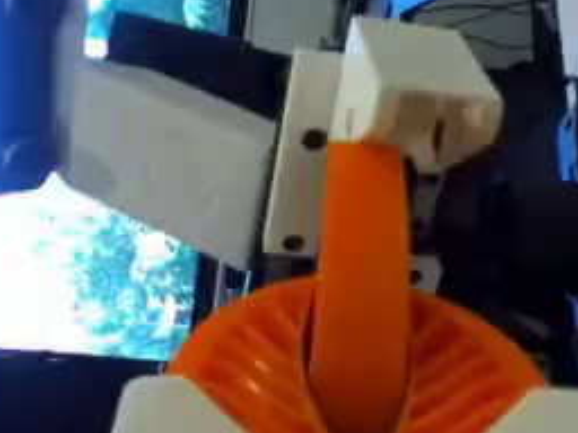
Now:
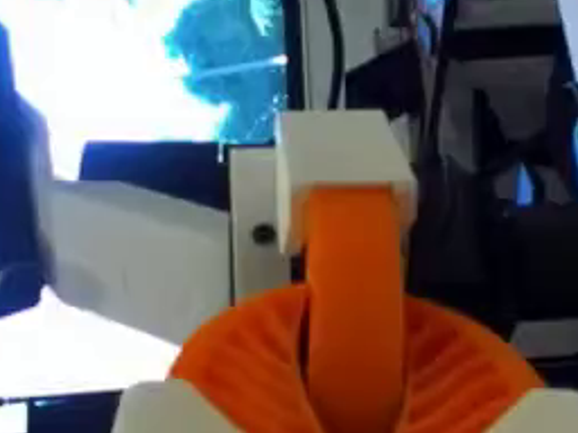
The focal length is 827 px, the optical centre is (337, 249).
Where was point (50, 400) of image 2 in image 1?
out of view
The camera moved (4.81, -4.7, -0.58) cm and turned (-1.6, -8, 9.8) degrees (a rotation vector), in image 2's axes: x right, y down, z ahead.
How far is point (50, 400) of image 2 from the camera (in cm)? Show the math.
Match in image 1: out of view, so can't triangulate
Depth: about 145.0 cm
